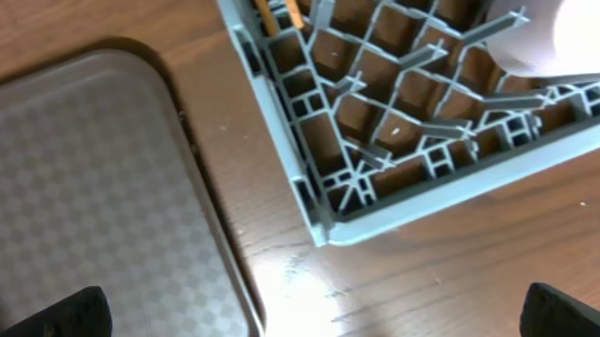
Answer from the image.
Need the camera-distance difference: the surface at (x=486, y=195) minus the surface at (x=67, y=303). Report lengths in cm. Digits only.
=> 27.4
How much is the distance from the surface at (x=201, y=242) to the surface at (x=428, y=203) in cm? Digits only.
=> 19.0
I'd like the distance from the camera to the surface at (x=428, y=203). Report lengths in cm. Digits only.
=> 33.5
Is the surface at (x=201, y=242) nearer to the point the photo was taken from than the surface at (x=575, y=319)? (yes/no)
=> No
What's the depth of the surface at (x=1, y=154) in this frame in cm? Digits only.
=> 35.3
How much distance separates the camera from the surface at (x=177, y=263) in cm? Digits only.
=> 36.4
Now find how far the surface at (x=1, y=154) is from the surface at (x=177, y=263). Report lengths in cm. Digits only.
=> 17.0
